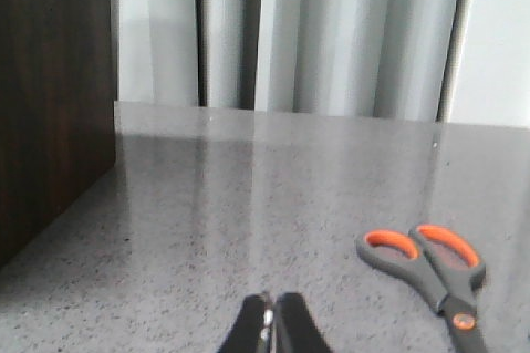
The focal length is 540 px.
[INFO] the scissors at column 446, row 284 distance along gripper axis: 0.180 m.
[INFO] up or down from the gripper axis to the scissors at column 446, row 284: Down.
